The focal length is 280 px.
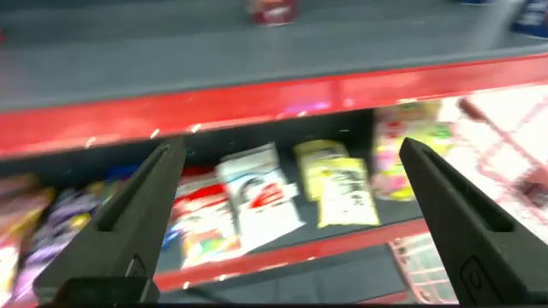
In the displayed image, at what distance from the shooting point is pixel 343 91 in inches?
12.38

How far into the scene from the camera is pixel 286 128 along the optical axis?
755 mm

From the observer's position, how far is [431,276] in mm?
982

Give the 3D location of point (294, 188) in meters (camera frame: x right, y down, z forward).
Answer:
(0.056, 0.069, 0.707)

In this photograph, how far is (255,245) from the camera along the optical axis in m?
0.60

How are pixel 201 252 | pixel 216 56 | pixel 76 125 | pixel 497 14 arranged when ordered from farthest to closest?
pixel 201 252 > pixel 497 14 > pixel 216 56 > pixel 76 125

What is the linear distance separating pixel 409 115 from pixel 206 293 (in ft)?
2.62

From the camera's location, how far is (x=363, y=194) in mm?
674

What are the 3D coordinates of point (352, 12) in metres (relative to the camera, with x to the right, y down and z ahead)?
(0.124, -0.232, 0.437)

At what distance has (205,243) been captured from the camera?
594mm

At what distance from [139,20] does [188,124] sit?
0.25 m

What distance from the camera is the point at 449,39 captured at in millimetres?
364

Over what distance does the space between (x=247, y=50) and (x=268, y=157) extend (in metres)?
0.38

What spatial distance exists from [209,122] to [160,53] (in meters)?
0.13

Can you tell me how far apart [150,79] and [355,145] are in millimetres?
621

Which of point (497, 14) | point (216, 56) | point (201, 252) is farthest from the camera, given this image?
point (201, 252)

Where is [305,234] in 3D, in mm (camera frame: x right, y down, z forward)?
(72, 163, 628)

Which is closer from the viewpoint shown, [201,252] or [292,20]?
[292,20]

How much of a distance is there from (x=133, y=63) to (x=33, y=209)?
0.53 m

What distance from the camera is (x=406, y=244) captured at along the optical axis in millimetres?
1058

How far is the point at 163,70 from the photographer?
1.055 ft

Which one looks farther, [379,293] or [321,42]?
[379,293]

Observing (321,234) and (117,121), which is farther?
(321,234)
